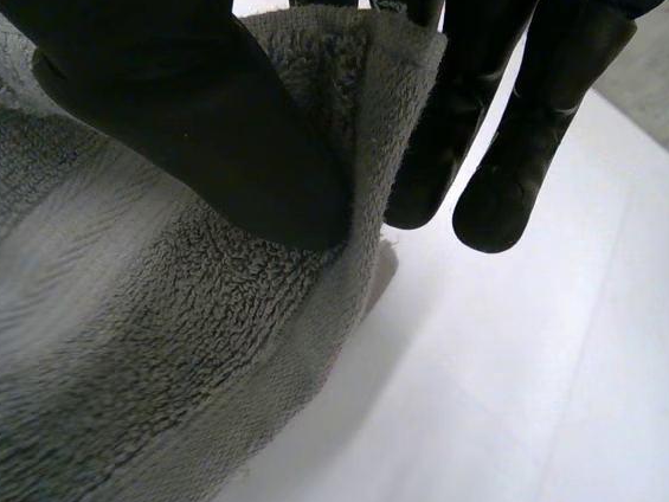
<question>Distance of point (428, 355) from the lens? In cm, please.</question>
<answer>24.8 cm.</answer>
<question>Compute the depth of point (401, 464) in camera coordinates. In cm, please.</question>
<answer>20.9 cm.</answer>
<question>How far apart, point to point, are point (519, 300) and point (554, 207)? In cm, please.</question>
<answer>12.2 cm.</answer>
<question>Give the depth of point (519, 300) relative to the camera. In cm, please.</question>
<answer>30.0 cm.</answer>
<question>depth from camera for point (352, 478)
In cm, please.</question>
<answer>19.6 cm.</answer>
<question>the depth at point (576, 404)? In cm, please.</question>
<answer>27.4 cm.</answer>
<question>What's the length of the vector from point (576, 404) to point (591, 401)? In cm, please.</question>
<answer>1.4 cm.</answer>
